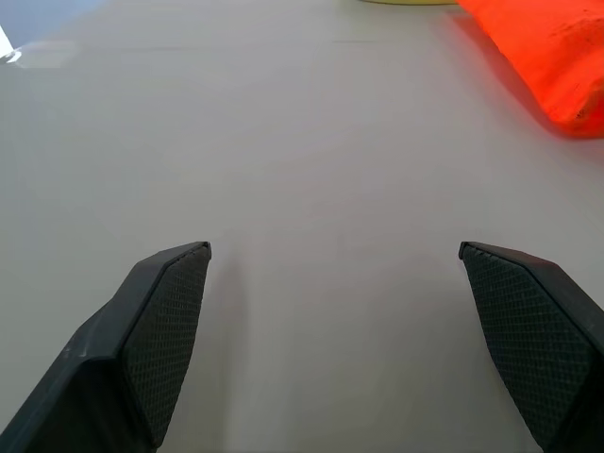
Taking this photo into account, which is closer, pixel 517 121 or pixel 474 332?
pixel 474 332

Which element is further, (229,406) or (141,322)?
(229,406)

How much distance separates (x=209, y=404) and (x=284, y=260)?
0.151 ft

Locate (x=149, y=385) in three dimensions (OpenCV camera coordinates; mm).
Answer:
(-26, 27, 64)

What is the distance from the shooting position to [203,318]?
0.105m

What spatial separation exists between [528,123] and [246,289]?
15.3 cm

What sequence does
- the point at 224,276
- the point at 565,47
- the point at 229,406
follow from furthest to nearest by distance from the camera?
the point at 565,47
the point at 224,276
the point at 229,406

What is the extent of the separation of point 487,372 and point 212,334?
0.229 ft

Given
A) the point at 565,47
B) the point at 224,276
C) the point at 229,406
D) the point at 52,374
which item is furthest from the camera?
the point at 565,47

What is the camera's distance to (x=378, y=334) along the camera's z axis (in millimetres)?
97

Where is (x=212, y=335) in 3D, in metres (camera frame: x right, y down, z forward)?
(-0.024, 0.029, 0.101)

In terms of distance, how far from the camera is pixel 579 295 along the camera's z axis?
6.6 cm

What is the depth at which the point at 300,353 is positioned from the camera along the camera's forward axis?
9.6 centimetres

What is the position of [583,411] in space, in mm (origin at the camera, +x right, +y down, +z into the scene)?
(45, 30, 59)

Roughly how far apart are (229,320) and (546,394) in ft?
0.244

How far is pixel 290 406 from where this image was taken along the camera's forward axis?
0.287 ft

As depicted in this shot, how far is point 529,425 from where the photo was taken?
0.228 feet

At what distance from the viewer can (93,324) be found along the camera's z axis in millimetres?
61

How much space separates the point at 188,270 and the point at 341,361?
0.044 metres

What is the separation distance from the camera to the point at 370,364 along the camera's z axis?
0.301 ft

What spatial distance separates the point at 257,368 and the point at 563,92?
7.18 inches

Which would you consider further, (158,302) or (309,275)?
(309,275)

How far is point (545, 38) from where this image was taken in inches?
7.21
